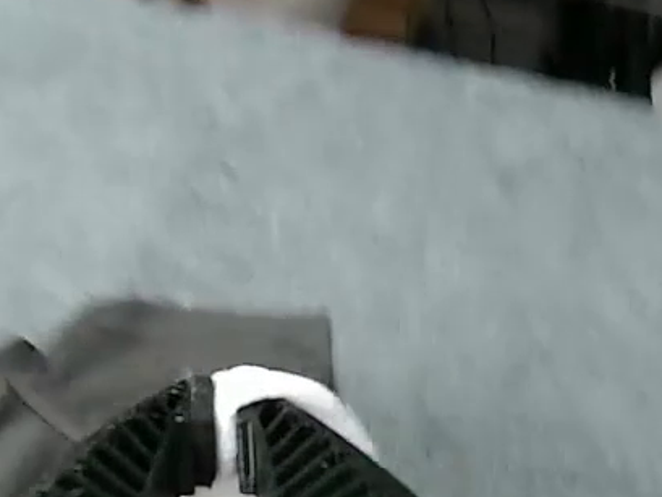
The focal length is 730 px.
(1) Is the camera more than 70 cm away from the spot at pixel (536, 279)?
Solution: no
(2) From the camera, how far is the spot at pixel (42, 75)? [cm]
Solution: ~37.0 cm
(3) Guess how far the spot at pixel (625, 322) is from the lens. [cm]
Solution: ~32.0 cm
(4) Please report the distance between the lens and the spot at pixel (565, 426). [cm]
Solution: ~29.6 cm
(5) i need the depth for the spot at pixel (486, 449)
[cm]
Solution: ~29.1 cm
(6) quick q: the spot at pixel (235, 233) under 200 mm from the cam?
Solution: no
